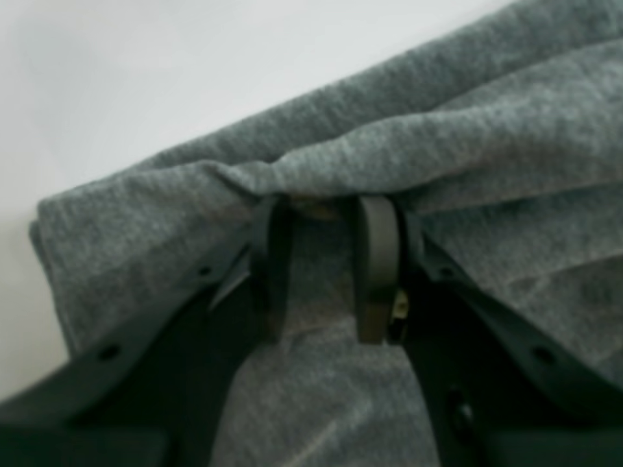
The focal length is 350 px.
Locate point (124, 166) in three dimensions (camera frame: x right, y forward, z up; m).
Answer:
(-0.060, 0.116, 0.021)

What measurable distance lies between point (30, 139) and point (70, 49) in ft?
0.12

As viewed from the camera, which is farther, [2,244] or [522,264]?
[2,244]

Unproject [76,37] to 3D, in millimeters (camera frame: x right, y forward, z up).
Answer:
(-69, 108, 58)

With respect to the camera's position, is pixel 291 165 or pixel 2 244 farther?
pixel 2 244

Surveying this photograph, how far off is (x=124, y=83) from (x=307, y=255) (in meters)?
0.08

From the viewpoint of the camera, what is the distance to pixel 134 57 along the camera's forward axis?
10.8 cm

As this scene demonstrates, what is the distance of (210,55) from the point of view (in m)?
0.10

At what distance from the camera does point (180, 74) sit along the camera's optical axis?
0.11 meters

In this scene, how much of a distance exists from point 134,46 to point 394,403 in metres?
0.14

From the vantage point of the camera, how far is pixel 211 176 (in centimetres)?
10.3

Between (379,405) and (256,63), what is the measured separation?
116mm

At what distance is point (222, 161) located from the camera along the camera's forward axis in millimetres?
105

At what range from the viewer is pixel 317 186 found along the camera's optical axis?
9.8 centimetres

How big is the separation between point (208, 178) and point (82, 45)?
0.185 ft

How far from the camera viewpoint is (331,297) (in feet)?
0.36

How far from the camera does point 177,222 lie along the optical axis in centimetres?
10.8

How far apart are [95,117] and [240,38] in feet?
0.18

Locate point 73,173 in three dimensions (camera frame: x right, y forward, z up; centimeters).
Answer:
(-8.1, 12.5, 2.0)

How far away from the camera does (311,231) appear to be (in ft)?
0.36
